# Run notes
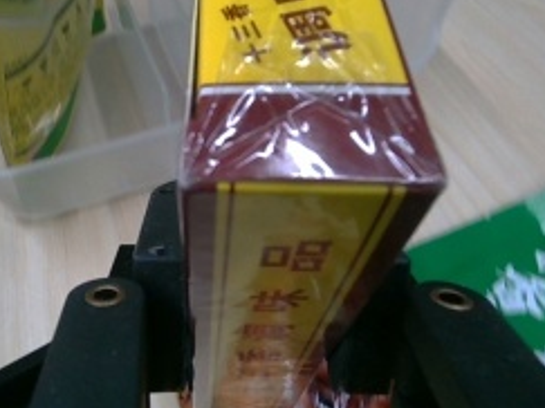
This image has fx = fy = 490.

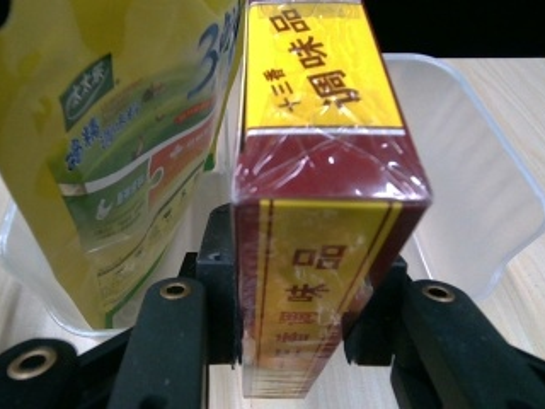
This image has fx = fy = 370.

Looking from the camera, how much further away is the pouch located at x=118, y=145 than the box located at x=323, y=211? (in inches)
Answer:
2.0
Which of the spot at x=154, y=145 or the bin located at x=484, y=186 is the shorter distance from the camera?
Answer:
spot at x=154, y=145
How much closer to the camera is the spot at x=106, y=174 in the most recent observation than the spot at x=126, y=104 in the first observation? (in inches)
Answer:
6.6
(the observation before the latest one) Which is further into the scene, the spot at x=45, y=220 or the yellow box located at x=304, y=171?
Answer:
spot at x=45, y=220
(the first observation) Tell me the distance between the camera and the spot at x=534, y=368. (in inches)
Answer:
2.4
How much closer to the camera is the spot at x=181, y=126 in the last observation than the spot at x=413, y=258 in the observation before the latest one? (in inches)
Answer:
3.8
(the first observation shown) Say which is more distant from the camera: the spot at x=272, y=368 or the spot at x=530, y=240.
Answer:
spot at x=530, y=240
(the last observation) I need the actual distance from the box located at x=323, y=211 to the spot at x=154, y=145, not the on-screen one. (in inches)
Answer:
3.5
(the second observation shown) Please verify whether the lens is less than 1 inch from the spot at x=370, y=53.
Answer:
nope
